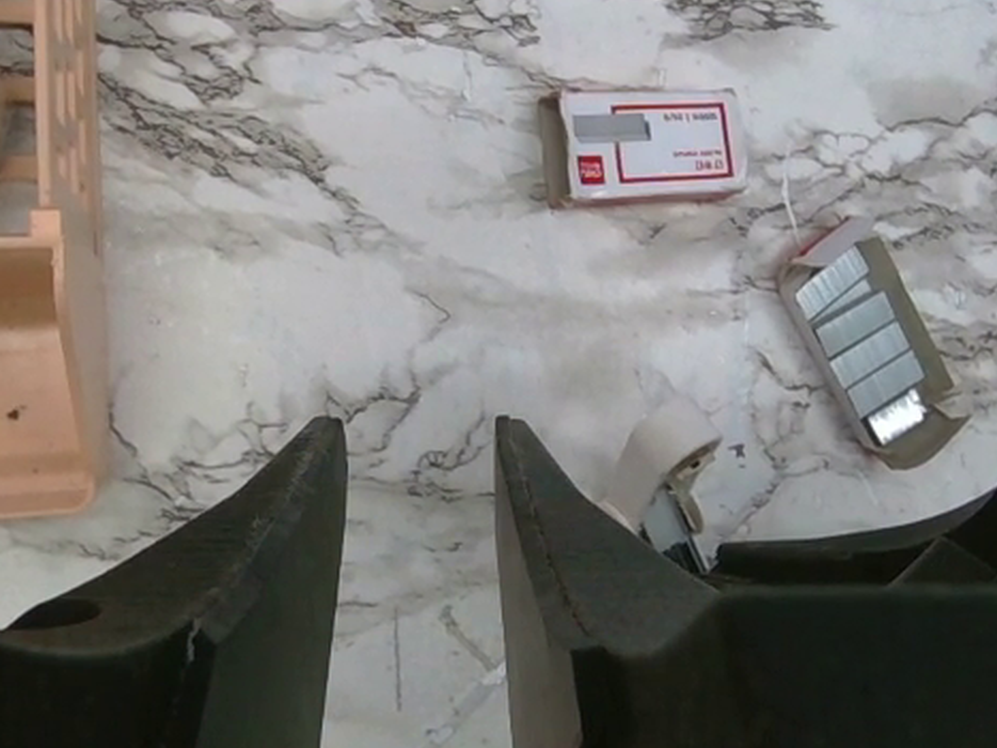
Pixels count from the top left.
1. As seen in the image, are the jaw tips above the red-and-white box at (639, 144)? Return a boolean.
false
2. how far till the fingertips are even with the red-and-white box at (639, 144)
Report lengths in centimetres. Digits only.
16.7
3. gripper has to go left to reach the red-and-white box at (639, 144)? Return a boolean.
false
